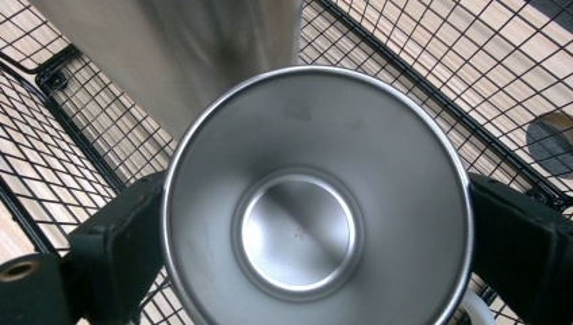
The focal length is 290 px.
### Distance of the spot at (180, 69) from the lens, in millimeters? Number only.
89

### What's the depth of the spot at (50, 126) in this frame, in millimeters? Number only.
206

### What distance is the tumbler at (183, 46) from the camera at, in millimeters? Number only.
80

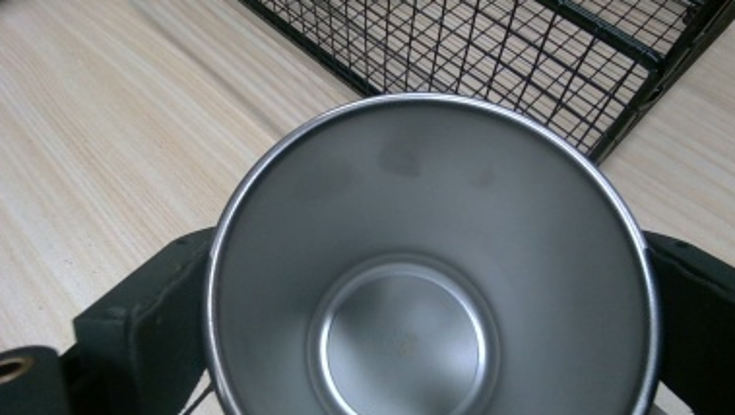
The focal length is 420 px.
### Distance of the basket at (514, 51) from the lens, in millimeters? Number only.
248

### What's the depth of the cup at (429, 276) in this frame, in millimeters? Number only.
118

### What distance is the spot at (169, 293) from the camera at, in millimeters? Number only.
66

